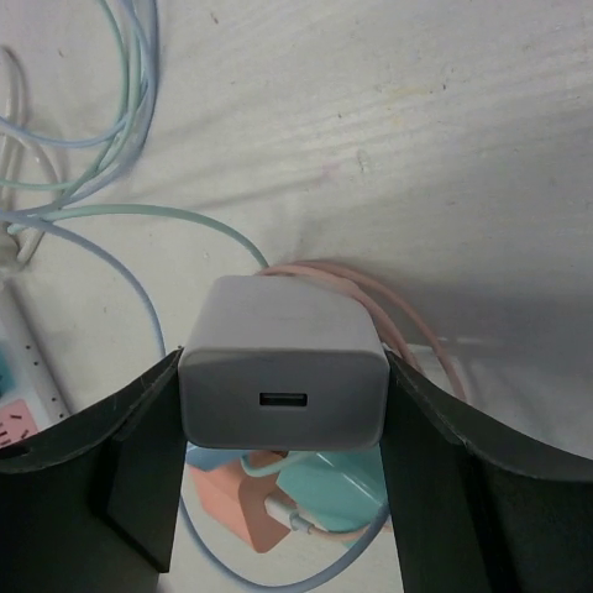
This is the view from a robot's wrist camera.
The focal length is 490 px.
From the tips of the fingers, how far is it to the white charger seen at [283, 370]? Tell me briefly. 3.5 centimetres in a straight line.
